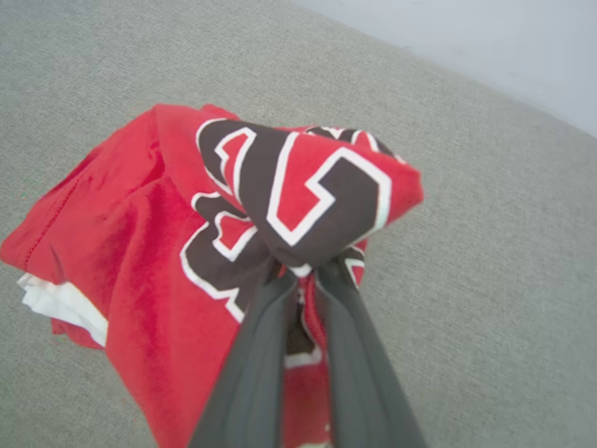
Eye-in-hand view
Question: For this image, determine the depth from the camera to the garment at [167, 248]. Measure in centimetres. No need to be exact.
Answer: Roughly 13 centimetres.

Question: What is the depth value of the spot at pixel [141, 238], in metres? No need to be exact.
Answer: Roughly 0.13 metres.

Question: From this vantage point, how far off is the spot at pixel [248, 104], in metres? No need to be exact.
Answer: Roughly 0.26 metres.

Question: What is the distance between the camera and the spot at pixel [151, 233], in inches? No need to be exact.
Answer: Roughly 5 inches.

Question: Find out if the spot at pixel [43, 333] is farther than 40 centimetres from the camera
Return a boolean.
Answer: False

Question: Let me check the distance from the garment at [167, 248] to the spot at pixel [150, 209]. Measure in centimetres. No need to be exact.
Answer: Roughly 2 centimetres.

